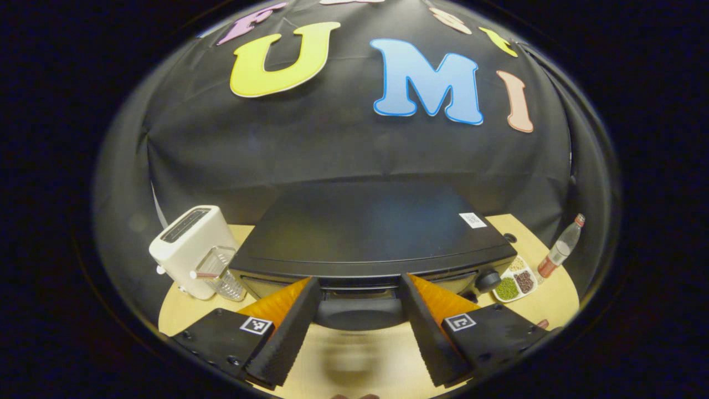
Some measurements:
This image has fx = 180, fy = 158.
Query: Is it the case that the oven seen at [371, 238] is closer to the camera than the point at [270, 261]?
Result: no
Query: delta depth the point at [315, 191] vs the point at [451, 258]?
Result: approximately 16.3 cm
Query: What's the camera's distance to the point at [446, 159]?
Result: approximately 45.4 cm
Query: If you stretched a string from the point at [484, 129] straight to the oven seen at [371, 238], how long would it be?
Result: approximately 54.0 cm
Query: How far from the camera would you say the point at [484, 129] is?
Result: approximately 39.9 cm
